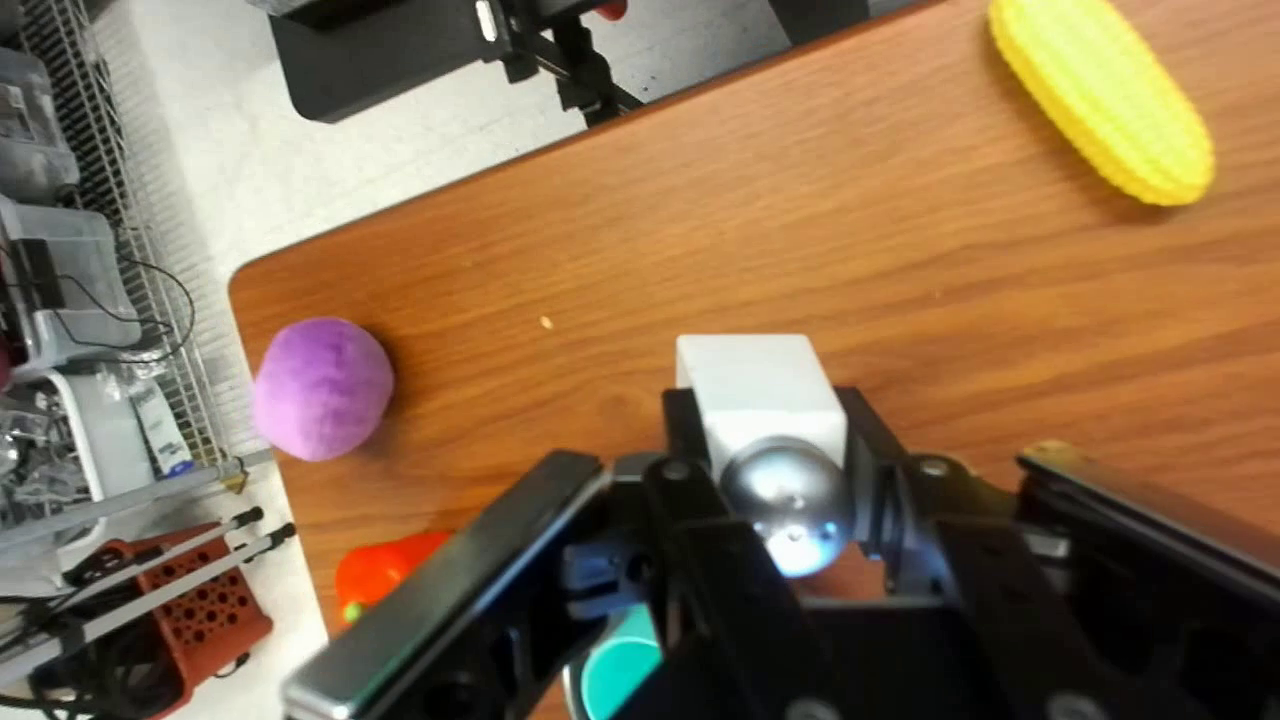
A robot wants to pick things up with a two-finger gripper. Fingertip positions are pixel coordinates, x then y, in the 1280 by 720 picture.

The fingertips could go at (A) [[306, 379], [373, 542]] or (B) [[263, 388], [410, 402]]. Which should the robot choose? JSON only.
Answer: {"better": "B", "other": "finger_hits_object"}

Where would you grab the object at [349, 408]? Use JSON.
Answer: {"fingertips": [[299, 303], [359, 471]]}

